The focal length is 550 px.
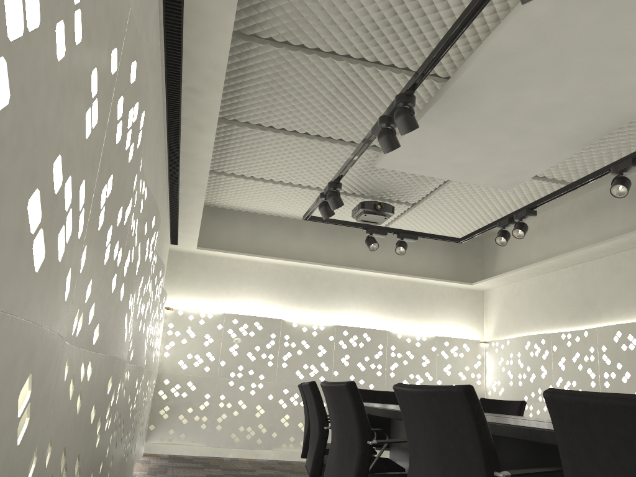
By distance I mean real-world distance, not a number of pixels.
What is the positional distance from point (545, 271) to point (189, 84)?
4183 millimetres

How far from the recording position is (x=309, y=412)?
285 centimetres

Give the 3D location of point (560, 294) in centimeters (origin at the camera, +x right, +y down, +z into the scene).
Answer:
(232, 54, 527)

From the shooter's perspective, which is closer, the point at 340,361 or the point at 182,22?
the point at 182,22

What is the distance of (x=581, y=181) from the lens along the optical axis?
3.41 metres

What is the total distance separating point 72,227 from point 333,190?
292 centimetres

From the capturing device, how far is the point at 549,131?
2.98 m

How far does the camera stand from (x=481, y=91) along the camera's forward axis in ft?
8.69

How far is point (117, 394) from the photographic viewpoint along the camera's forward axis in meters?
1.77

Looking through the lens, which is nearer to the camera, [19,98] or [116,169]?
[19,98]

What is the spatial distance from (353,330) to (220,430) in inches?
67.0

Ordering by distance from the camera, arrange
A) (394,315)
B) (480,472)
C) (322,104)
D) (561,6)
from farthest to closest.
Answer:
(394,315) → (322,104) → (561,6) → (480,472)

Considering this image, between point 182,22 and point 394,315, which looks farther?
point 394,315

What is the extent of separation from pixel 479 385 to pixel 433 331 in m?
0.77

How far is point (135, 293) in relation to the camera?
2.00m

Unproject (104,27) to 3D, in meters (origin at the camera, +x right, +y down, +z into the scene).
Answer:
(-0.36, -0.35, 0.92)

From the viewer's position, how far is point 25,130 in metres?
0.55

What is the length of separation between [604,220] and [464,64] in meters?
3.04

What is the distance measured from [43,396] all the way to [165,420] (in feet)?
16.1

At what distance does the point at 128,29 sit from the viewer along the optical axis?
109cm

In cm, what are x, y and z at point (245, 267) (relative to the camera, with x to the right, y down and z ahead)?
(-79, 31, 601)

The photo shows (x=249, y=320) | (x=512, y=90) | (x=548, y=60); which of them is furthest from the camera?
(x=249, y=320)

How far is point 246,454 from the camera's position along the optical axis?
5.55m
